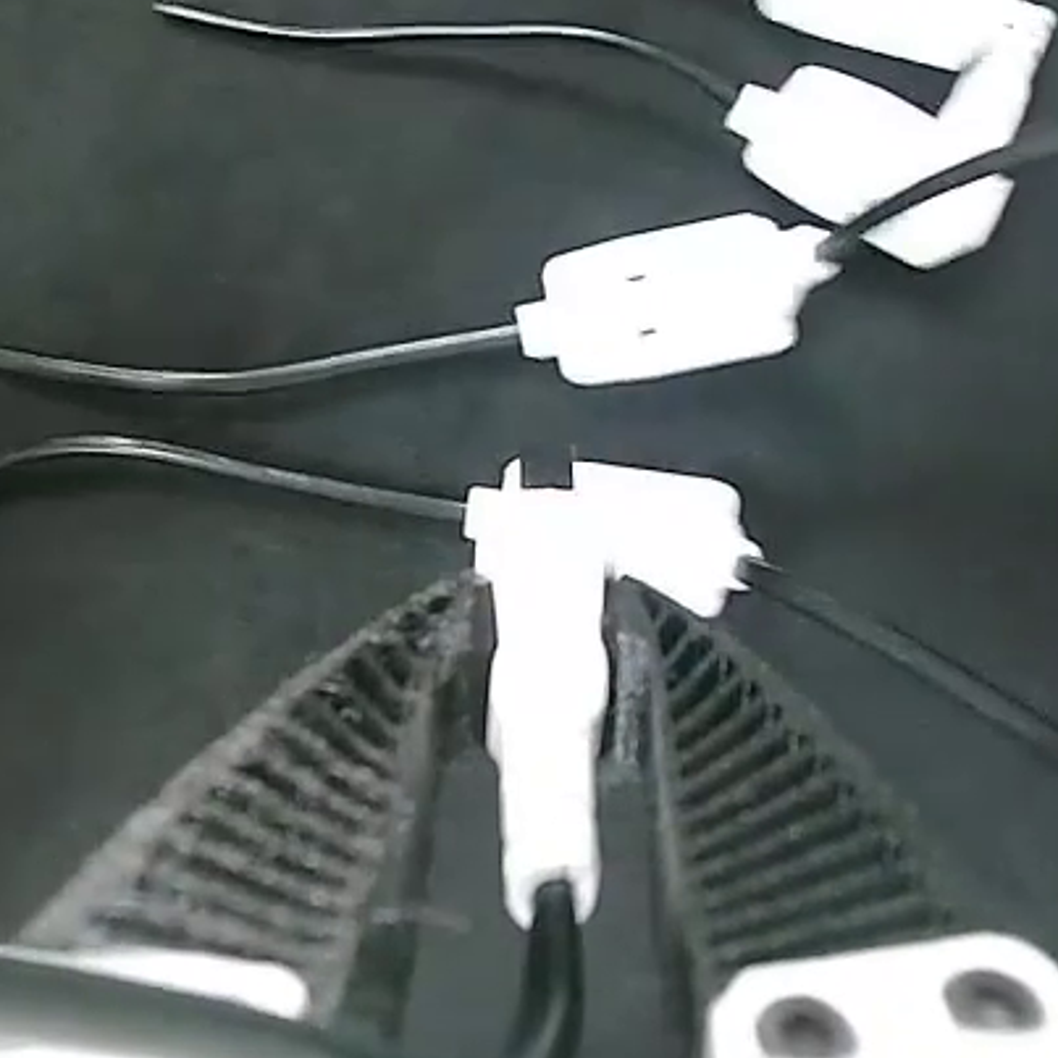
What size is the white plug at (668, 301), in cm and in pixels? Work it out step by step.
True size ≈ 6.8 cm
Opposite edges: (520, 330), (835, 269)
Size in the image = √((835 − 520)² + (330 − 269)²) = 321 px
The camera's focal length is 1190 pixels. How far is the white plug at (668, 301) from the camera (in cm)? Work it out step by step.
Depth = focal length × true size / size in the image = 1190 × 6.8 / 321 = 25.2 cm
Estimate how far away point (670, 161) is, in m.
0.267
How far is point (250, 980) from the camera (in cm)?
7.5
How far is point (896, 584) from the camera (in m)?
0.271
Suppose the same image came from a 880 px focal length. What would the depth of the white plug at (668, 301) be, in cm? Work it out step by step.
Depth = focal length × true size / size in the image = 880 × 6.8 / 321 = 18.6 cm
